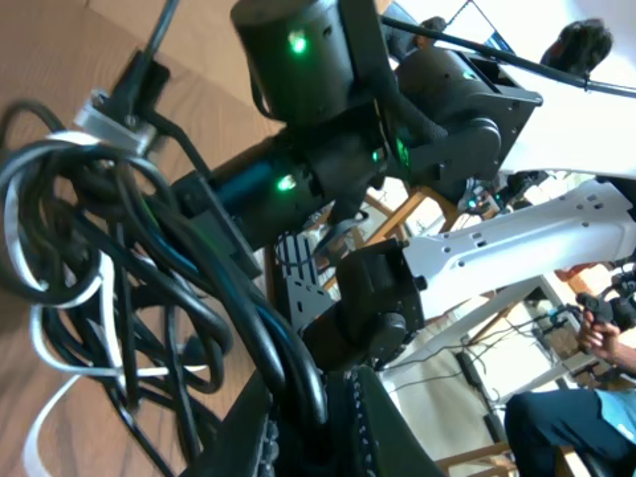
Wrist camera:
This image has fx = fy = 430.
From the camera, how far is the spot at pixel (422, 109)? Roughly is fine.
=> That's 0.24 m.
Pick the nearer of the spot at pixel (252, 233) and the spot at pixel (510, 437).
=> The closer one is the spot at pixel (252, 233).
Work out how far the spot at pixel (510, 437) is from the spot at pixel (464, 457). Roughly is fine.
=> 0.44 m
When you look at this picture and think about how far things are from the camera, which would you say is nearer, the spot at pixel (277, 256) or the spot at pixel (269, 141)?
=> Going with the spot at pixel (269, 141).
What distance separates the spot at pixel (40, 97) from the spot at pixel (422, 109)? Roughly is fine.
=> Estimated: 0.46 m.
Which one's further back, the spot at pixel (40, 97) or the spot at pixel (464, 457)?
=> Looks like the spot at pixel (464, 457).
